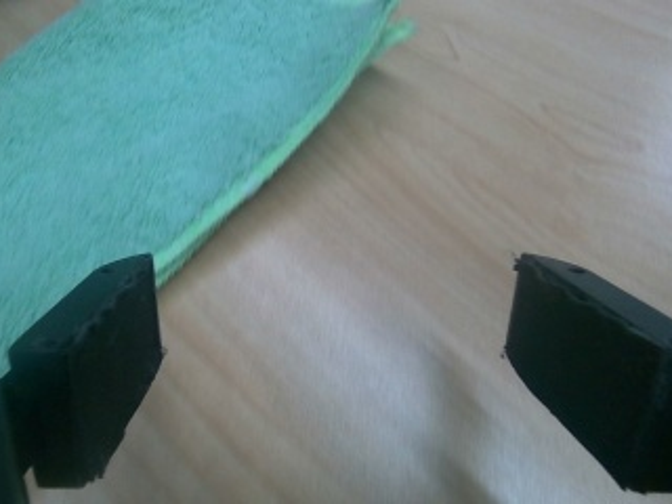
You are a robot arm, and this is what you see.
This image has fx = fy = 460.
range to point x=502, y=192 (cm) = 16
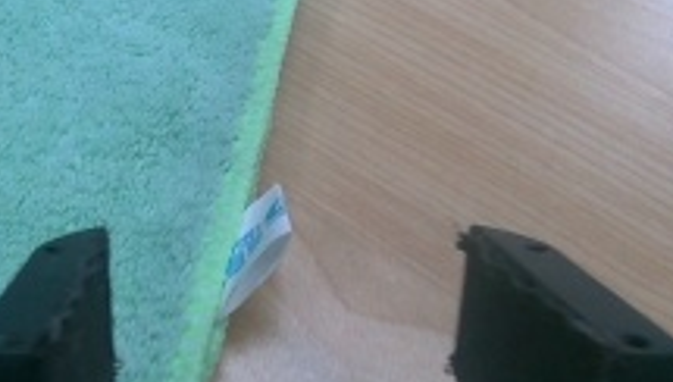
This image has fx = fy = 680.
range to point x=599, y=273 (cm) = 16
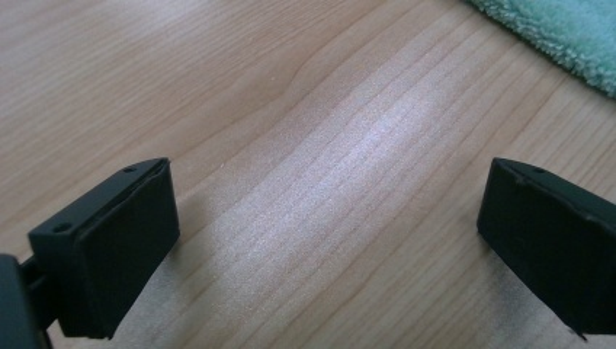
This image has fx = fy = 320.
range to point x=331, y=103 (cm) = 12
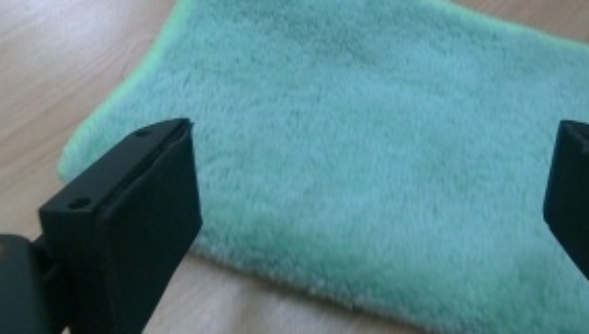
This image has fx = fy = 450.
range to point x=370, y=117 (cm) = 16
